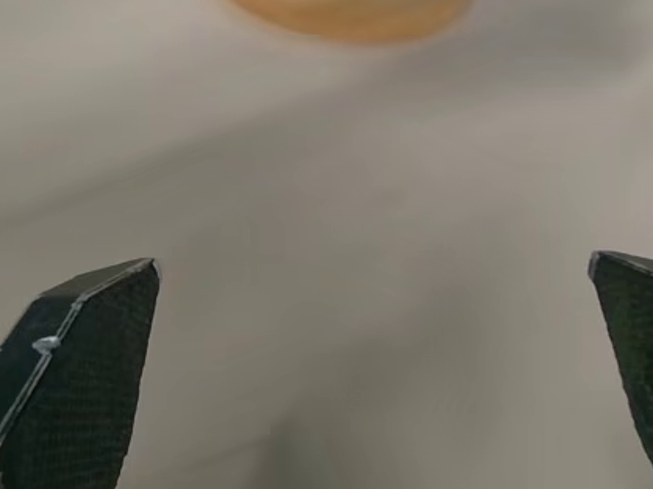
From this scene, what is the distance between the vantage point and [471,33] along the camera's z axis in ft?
0.800

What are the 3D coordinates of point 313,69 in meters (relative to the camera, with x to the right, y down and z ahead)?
(-0.005, -0.065, 0.225)

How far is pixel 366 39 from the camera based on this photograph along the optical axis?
9.08 inches

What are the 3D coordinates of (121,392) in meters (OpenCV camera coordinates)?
(-0.028, 0.020, 0.084)

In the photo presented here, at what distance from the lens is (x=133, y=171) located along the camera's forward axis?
0.180 meters

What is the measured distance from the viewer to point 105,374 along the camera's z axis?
7.8 cm

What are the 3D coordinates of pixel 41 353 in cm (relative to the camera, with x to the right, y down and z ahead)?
(-3.0, 1.2, 6.5)

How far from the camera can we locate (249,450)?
0.125m

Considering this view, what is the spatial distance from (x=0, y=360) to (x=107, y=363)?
1.6cm

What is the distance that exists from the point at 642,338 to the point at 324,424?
66 millimetres

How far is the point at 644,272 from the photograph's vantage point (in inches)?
3.44

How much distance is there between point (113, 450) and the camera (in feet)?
0.263

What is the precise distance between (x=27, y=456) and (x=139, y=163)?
133 millimetres

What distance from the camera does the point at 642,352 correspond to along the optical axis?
0.087 m

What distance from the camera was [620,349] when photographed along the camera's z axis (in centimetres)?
9.5
